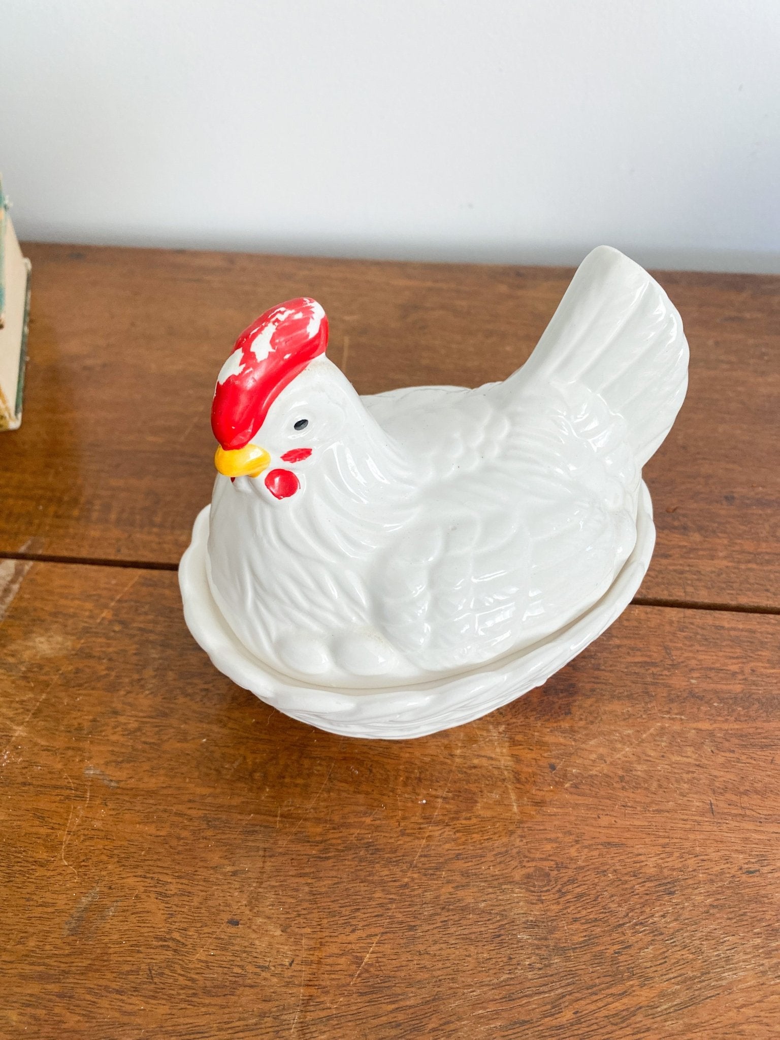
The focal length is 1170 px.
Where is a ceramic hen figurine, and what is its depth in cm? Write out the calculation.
Position in the image: (427, 505)
Edge pixels: (195, 634), (685, 359)
Span in pixels = sqrt((685 - 195)**2 + (634 - 359)**2) = 562 px
Real span ~ 20.0 cm
Depth = focal length * real span / span in pixels = 1170 * 20.0 / 562 = 41.6 cm
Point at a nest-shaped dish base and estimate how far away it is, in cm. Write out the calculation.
Position in the image: (403, 699)
Edge pixels: (221, 670), (628, 603)
Span in pixels = sqrt((628 - 221)**2 + (670 - 603)**2) = 412 px
Real span ~ 15.0 cm
Depth = focal length * real span / span in pixels = 1170 * 15.0 / 412 = 42.6 cm
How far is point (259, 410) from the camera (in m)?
0.371
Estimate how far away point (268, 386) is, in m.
0.371
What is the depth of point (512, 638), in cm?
42.1
